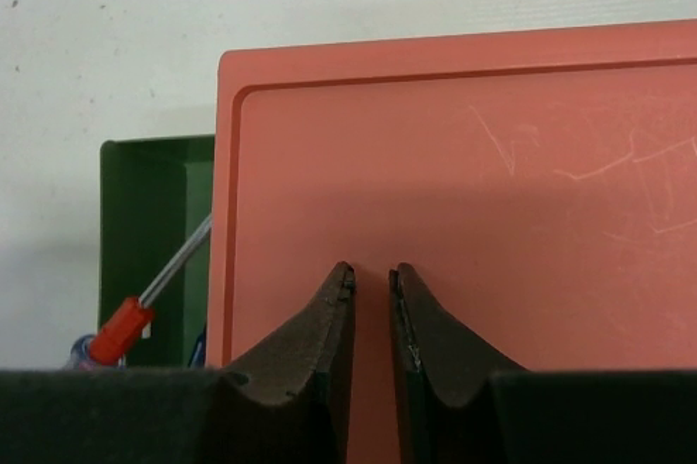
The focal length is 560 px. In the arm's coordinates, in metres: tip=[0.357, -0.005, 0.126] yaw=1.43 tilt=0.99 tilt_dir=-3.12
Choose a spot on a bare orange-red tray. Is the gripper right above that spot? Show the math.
Bare orange-red tray: pixel (600, 192)
Going straight down, the gripper lands at: (372, 275)
Offset right in the image ≈ 0.060 m
Offset up in the image ≈ 0.021 m
Image right, in the arm's axes = (cos(yaw), sin(yaw)) = (cos(1.43), sin(1.43)) = (0.140, 0.990)
Image up, in the arm's axes = (-sin(yaw), cos(yaw)) = (-0.990, 0.140)
Move = offset right × image right + offset up × image up = 0.060 × (0.140, 0.990) + 0.021 × (-0.990, 0.140) = (-0.012, 0.062) m
Goal = tip + move = (0.357, -0.005) + (-0.012, 0.062) = (0.345, 0.057) m
Length of the move = √((-0.012)² + 0.062²) = 0.063 m
Lined up (within 0.02 m)? 0.063 ≥ 0.02, so no
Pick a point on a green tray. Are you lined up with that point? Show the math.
Green tray: pixel (154, 181)
Going straight down, the gripper lands at: (372, 275)
Offset right in the image ≈ -0.145 m
Offset up in the image ≈ 0.045 m
Image right, in the arm's axes = (cos(yaw), sin(yaw)) = (cos(1.43), sin(1.43)) = (0.140, 0.990)
Image up, in the arm's axes = (-sin(yaw), cos(yaw)) = (-0.990, 0.140)
Move = offset right × image right + offset up × image up = -0.145 × (0.140, 0.990) + 0.045 × (-0.990, 0.140) = (-0.065, -0.137) m
Goal = tip + move = (0.357, -0.005) + (-0.065, -0.137) = (0.292, -0.142) m
Length of the move = √((-0.065)² + (-0.137)²) = 0.152 m
Lined up (within 0.02 m)? 0.152 ≥ 0.02, so no
